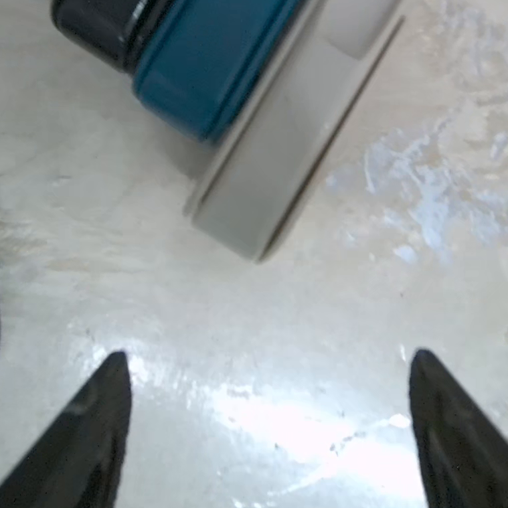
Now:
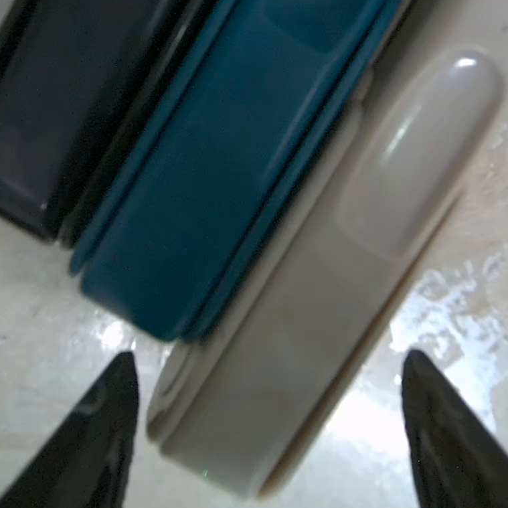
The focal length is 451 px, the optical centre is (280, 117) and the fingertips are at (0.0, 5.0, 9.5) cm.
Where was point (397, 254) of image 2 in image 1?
[359, 58]
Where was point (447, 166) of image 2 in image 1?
[391, 0]
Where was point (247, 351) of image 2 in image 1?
[254, 139]
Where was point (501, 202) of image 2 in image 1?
[446, 75]
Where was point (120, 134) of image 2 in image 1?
out of view
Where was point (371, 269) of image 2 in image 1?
[342, 70]
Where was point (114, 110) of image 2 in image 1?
out of view
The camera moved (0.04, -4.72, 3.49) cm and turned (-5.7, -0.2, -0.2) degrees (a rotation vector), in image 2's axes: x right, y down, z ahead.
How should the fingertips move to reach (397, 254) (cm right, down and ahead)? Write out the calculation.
In image 1: (359, 58)
Lens distortion: small
Without the rotation = (359, 58) rotated by (5.7, 0.2, 0.2) degrees = (362, 12)
Parallax in y = 12 - 254 = -242 px
Pixels from centre = 12 - 117 = -105 px
Depth = (focal length × move down - pixels from centre × move ahead) / parallax = (451 × (-4.72) - (-105) × 3.49) / (-242) = (-2128.72 - (-366.45)) / (-242) = -1762.27 / (-242) = 7.3 cm
Right of the camera = (x - centre x) × depth / focal length = (397 - 280) × 7.3 / 451 = 1.9 cm
Down from the camera = (y - centre y) × depth / focal length = (254 - 117) × 7.3 / 451 = 2.2 cm
From the fingertips = (right, down, depth) - fingertips = (1.9, 2.2, 7.3) - (0.0, 5.0, 9.5) = (1.9, -2.8, -2.2) cm
Is that point where the fingertips would close? no
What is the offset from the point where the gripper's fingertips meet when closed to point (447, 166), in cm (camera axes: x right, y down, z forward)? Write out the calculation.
In image 1: (391, 0)
Lens distortion: small
Without the rotation = (391, 0) rotated by (5.7, 0.2, 0.2) degrees = (397, -49)
Parallax in y = -49 - 166 = -215 px
Pixels from centre = -49 - 117 = -166 px
Depth = (focal length × move down - pixels from centre × move ahead) / parallax = (451 × (-4.72) - (-166) × 3.49) / (-215) = (-2128.72 - (-579.34)) / (-215) = -1549.38 / (-215) = 7.2 cm
Right of the camera = (x - centre x) × depth / focal length = (447 - 280) × 7.2 / 451 = 2.7 cm
Down from the camera = (y - centre y) × depth / focal length = (166 - 117) × 7.2 / 451 = 0.8 cm
From the fingertips = (right, down, depth) - fingertips = (2.7, 0.8, 7.2) - (0.0, 5.0, 9.5) = (2.7, -4.2, -2.3) cm
Is that point where the fingertips would close? no
